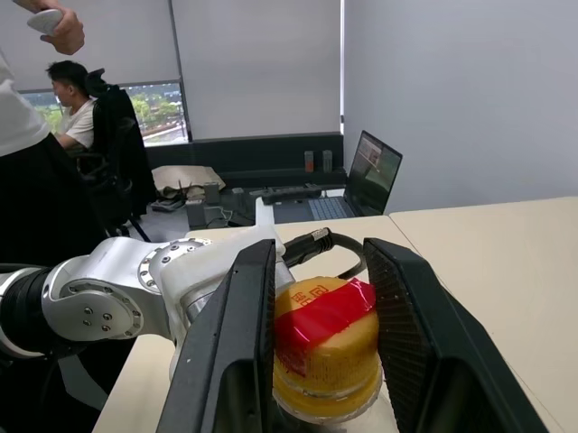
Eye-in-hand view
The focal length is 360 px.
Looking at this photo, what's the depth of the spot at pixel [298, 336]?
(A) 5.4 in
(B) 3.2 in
B
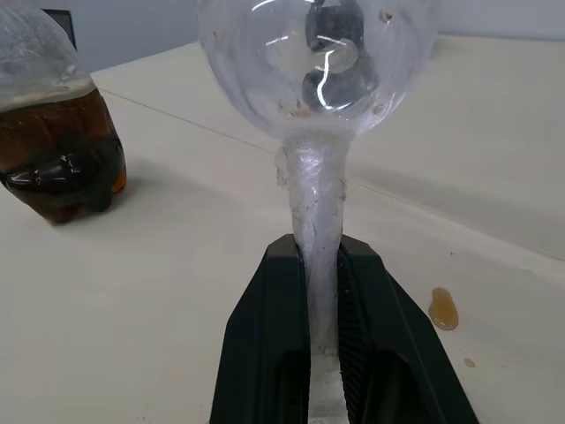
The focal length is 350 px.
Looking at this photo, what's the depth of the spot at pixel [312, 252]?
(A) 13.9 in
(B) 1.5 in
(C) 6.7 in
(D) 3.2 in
D
